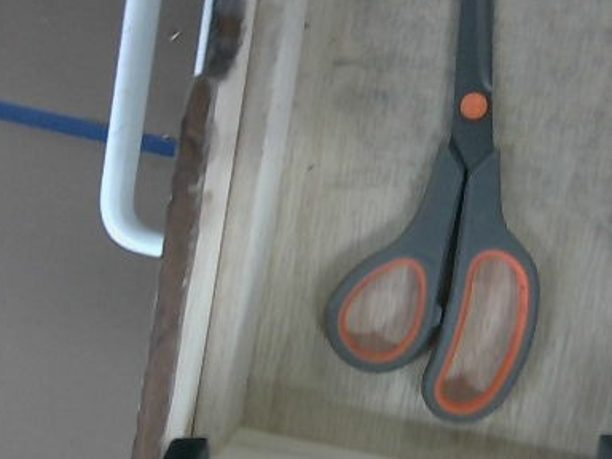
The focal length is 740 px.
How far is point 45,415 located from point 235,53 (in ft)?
0.843

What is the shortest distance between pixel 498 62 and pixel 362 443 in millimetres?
155

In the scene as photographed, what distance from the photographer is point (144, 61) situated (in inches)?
10.54

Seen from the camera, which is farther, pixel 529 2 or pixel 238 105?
pixel 529 2

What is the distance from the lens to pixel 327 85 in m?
0.288

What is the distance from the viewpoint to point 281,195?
0.292 meters

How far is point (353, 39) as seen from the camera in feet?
0.938

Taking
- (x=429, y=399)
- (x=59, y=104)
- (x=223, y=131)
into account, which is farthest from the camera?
(x=59, y=104)

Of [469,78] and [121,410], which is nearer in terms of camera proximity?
[469,78]

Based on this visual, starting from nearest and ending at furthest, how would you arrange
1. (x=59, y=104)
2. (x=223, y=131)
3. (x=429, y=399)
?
(x=223, y=131)
(x=429, y=399)
(x=59, y=104)

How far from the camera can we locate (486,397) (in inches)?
10.72

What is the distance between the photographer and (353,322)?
283 mm

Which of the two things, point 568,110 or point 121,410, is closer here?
point 568,110

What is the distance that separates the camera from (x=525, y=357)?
27.2 cm

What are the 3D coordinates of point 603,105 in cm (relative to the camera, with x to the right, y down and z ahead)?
(11.2, -4.6, 27.3)

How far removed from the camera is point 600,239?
0.900 feet

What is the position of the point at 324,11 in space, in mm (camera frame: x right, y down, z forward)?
(7, -84, 287)

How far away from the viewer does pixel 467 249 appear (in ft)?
0.896

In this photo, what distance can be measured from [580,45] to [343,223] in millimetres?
112

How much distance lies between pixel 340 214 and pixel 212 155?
0.234ft

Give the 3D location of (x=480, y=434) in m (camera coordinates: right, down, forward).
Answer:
(0.067, 0.079, 0.280)

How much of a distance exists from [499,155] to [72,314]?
0.249 metres

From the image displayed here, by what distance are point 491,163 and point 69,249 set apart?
23.8cm
